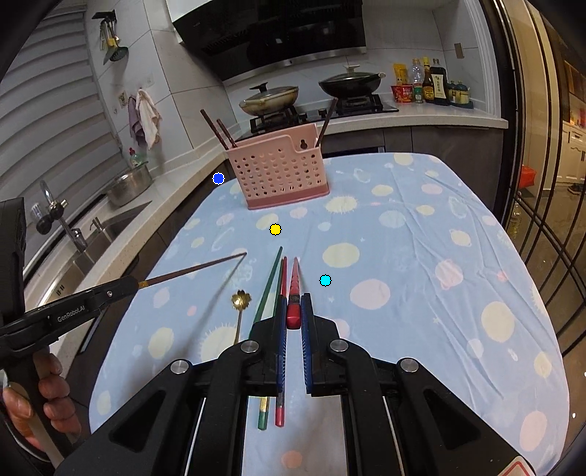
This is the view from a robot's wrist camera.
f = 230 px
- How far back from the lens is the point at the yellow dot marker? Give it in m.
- 0.413 meters
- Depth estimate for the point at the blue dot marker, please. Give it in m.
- 0.871 meters
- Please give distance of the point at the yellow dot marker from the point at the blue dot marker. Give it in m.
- 0.591 meters
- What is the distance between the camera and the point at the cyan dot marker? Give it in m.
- 0.295 meters
